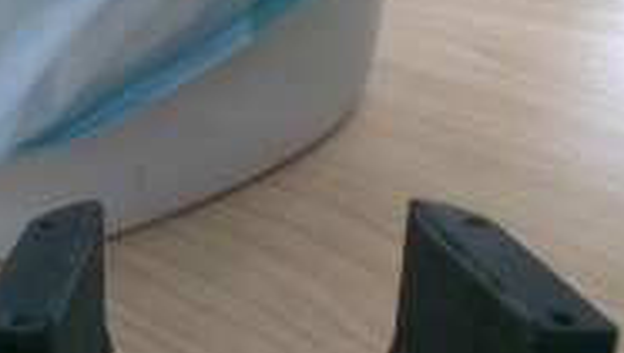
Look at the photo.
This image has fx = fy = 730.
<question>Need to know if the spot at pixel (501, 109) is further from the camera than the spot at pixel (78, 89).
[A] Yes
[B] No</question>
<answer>A</answer>
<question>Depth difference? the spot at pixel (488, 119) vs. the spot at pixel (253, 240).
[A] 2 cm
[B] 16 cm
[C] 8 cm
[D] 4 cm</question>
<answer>D</answer>
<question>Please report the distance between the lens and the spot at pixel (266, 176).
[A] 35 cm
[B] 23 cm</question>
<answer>B</answer>
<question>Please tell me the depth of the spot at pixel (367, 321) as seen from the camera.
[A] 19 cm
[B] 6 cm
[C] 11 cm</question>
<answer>A</answer>
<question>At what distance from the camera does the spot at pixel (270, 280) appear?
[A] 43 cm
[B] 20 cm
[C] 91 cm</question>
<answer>B</answer>
